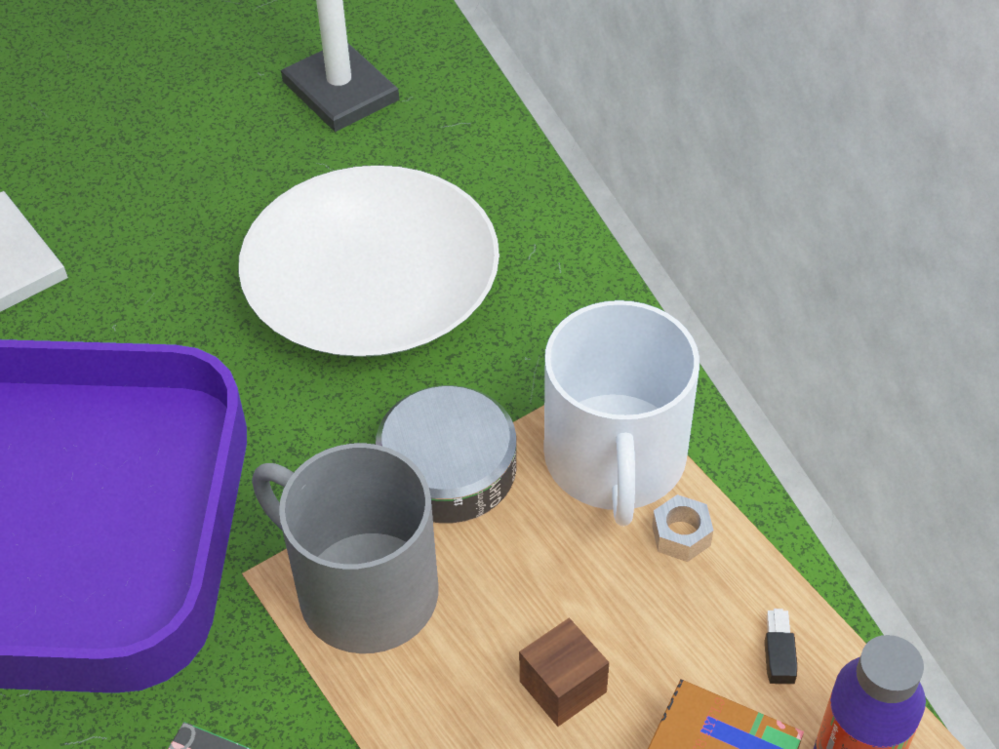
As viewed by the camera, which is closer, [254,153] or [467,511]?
[467,511]

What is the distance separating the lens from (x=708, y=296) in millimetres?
1850

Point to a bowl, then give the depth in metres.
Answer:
(369, 260), 1.058 metres

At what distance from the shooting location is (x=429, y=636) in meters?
0.88

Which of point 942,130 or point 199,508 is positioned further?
point 942,130

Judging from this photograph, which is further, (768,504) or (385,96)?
(385,96)

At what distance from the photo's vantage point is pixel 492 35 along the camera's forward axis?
2254mm

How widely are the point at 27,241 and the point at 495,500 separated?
39.0cm

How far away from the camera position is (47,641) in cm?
87.7

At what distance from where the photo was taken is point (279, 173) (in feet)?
3.68

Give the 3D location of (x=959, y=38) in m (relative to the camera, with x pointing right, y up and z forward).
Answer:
(0.362, 0.264, 1.207)

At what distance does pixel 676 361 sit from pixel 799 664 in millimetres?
192

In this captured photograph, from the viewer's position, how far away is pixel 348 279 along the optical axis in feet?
3.44

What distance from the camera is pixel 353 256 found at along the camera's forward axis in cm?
106.2

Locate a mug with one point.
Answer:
(357, 527)

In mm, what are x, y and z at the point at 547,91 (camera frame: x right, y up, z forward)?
(68, 397, 2147)

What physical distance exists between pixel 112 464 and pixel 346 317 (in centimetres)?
18.2

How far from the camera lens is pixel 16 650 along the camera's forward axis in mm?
832

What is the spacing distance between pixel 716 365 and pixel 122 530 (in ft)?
3.47
